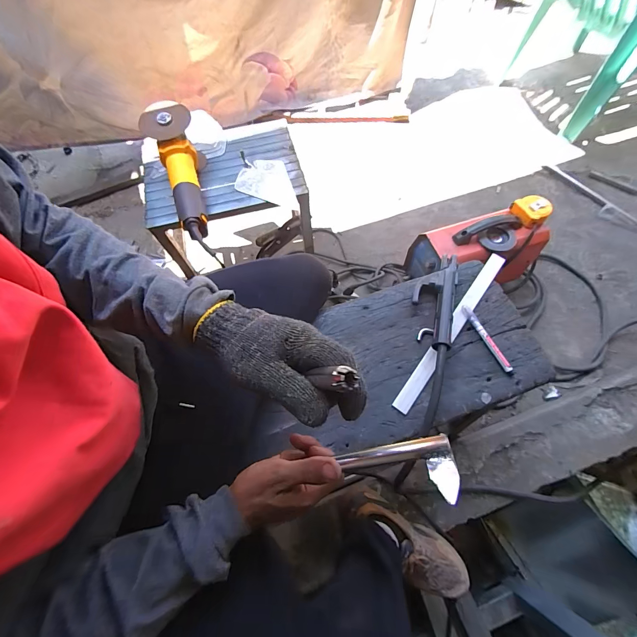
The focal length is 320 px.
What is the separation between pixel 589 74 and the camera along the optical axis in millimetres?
1442

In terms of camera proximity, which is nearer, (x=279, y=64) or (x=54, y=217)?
(x=54, y=217)

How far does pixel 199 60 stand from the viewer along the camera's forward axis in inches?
45.97

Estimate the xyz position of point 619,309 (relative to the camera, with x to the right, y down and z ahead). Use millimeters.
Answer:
(923, -29, 992)

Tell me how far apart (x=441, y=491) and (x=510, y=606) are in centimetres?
83.1

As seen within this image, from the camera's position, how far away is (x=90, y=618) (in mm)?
258

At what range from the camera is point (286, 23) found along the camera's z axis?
1171 mm

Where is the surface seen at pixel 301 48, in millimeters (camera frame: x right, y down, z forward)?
(-65, -1031, 1236)

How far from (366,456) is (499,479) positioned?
1.890ft

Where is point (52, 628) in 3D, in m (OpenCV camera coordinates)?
(-0.203, 0.236, 0.247)

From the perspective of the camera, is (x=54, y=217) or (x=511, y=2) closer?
(x=54, y=217)

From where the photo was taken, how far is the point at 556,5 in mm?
1284

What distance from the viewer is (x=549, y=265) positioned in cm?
106.4

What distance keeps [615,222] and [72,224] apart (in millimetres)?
1535

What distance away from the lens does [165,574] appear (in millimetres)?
287

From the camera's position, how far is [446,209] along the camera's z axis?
1177mm

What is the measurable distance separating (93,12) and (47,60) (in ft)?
0.653

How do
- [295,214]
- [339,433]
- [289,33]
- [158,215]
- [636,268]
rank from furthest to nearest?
[289,33] → [636,268] → [295,214] → [158,215] → [339,433]

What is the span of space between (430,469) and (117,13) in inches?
55.96

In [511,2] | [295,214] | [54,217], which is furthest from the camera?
[511,2]

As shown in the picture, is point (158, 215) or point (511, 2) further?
point (511, 2)

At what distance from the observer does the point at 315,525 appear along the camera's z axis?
0.698 metres

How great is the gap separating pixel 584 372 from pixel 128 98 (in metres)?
1.706
